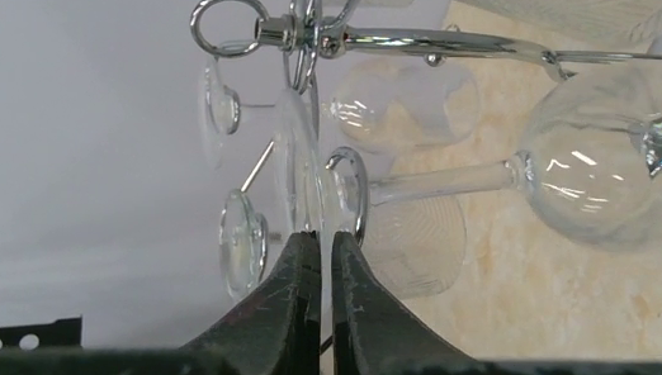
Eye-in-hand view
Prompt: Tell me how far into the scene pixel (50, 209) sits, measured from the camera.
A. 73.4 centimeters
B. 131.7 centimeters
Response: A. 73.4 centimeters

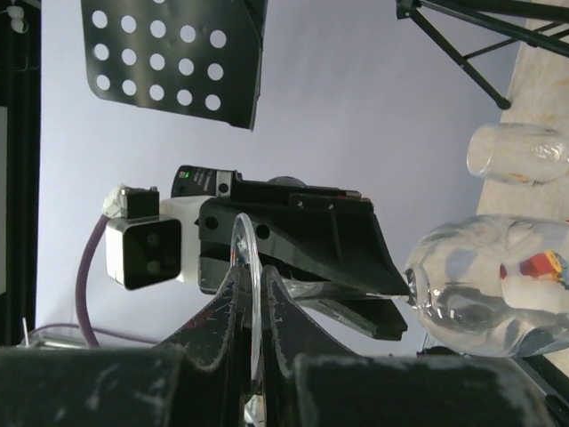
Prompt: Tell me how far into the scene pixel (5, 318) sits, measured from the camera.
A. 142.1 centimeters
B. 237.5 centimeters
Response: B. 237.5 centimeters

